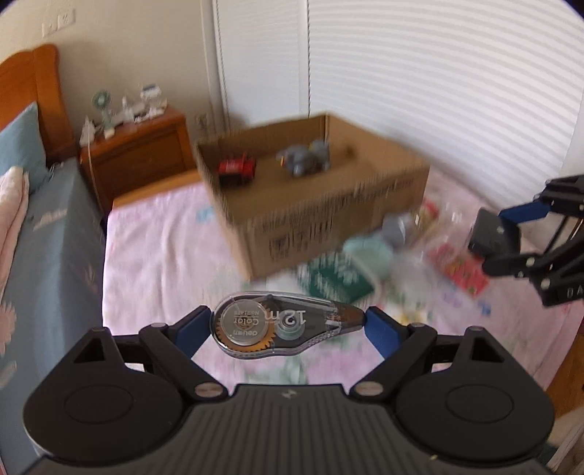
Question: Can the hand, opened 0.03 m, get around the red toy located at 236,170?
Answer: No.

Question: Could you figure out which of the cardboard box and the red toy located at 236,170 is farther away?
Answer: red toy

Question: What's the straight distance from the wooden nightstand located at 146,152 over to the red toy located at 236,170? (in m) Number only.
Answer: 0.83

